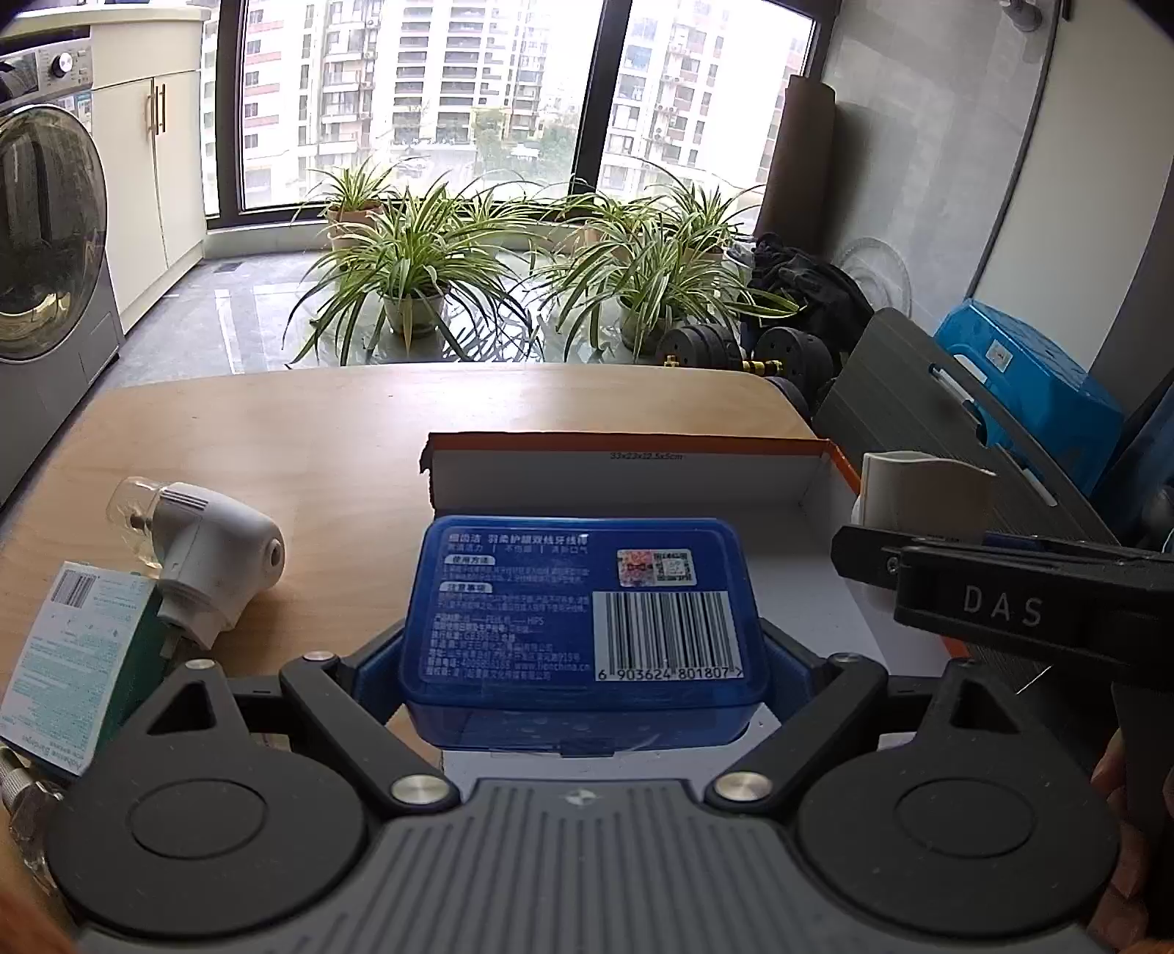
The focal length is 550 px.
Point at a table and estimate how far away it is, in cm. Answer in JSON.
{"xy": [293, 410], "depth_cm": 31.2}
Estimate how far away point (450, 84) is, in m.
1.234
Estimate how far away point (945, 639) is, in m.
0.204
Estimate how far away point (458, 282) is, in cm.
102.9
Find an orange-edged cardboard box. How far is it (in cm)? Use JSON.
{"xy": [624, 445], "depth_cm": 26.3}
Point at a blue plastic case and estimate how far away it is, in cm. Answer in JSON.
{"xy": [579, 624], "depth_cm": 12.1}
